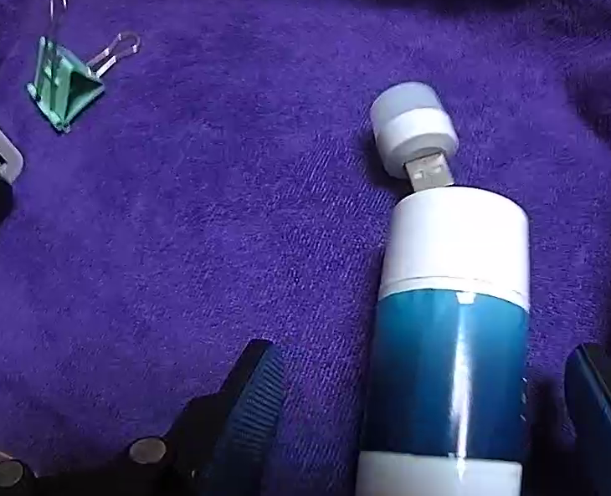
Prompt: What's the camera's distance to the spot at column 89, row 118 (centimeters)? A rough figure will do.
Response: 20 centimeters

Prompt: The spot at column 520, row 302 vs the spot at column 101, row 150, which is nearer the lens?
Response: the spot at column 520, row 302

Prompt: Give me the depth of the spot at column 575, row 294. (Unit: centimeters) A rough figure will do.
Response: 13 centimeters

